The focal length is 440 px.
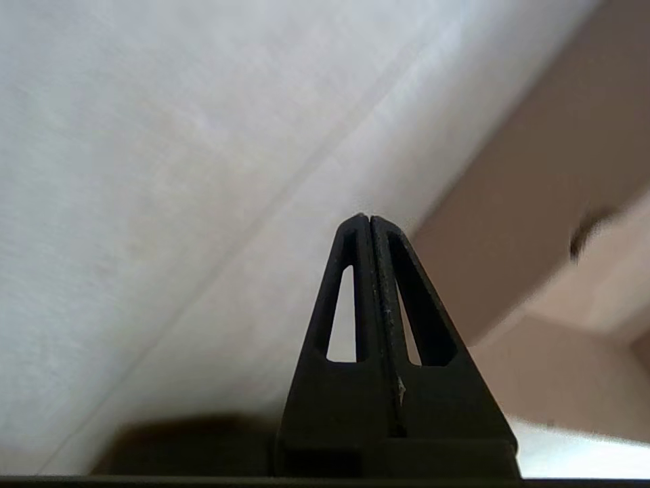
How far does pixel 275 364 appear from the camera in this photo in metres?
0.46

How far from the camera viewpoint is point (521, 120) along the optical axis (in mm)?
282

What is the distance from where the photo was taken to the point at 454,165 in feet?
1.05

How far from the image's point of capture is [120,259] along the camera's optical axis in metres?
0.35

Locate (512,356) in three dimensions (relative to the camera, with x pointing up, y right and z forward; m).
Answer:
(-0.098, 0.162, 0.378)

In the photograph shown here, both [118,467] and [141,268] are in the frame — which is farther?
[118,467]

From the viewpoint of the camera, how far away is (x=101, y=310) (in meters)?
0.39

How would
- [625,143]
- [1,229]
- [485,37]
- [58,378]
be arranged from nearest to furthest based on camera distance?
[625,143] < [485,37] < [1,229] < [58,378]

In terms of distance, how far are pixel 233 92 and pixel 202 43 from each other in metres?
0.03

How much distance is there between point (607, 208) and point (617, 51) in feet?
0.29

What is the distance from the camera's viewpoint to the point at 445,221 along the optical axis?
32.4cm

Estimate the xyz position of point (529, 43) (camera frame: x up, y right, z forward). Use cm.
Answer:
(12.3, 12.5, 26.8)

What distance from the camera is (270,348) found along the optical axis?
0.44m

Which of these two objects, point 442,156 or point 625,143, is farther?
point 442,156

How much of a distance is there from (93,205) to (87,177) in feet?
0.08

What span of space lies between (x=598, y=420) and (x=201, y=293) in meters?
0.36

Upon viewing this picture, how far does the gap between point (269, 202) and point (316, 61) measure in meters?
0.11

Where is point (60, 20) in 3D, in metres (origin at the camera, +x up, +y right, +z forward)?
(0.123, -0.146, 0.243)

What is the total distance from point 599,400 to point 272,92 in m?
0.38

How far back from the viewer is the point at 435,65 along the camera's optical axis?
0.27 metres

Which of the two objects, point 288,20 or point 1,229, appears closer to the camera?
point 288,20

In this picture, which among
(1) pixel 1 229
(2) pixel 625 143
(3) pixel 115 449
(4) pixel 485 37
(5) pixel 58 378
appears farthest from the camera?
(3) pixel 115 449

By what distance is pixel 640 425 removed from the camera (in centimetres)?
38.9
